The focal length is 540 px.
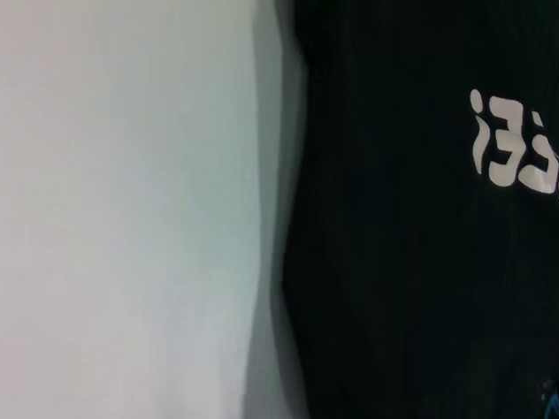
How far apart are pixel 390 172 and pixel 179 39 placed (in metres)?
0.112

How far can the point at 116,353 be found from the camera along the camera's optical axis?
140 mm

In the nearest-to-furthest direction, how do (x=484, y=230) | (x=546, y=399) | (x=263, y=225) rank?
(x=263, y=225) < (x=484, y=230) < (x=546, y=399)

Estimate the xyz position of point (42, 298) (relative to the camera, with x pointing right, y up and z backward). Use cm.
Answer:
(-5.6, -2.1, -12.8)

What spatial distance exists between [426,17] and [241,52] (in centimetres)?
13.3

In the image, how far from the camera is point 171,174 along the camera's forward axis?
0.516ft

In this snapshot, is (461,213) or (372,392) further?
(461,213)

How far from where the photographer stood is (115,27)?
149 mm

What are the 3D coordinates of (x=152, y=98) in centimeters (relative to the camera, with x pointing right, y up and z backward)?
(-3.7, 3.2, -15.6)

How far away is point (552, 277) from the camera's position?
37.0cm

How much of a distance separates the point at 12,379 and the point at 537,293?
0.321 meters

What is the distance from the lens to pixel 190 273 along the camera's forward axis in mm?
159

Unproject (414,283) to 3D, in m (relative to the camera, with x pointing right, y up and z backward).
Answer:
(0.060, -0.033, -0.242)

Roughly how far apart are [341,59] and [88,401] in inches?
5.93

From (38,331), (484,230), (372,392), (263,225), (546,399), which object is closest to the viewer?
(38,331)

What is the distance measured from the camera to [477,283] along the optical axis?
0.949 feet

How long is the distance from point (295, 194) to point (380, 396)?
0.090 m

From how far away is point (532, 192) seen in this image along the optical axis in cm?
35.5

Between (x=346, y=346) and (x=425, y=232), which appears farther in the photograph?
(x=425, y=232)

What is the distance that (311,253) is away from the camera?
0.633ft

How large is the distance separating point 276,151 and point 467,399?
0.564 ft

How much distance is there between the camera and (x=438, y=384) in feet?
0.828

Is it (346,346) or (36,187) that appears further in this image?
(346,346)
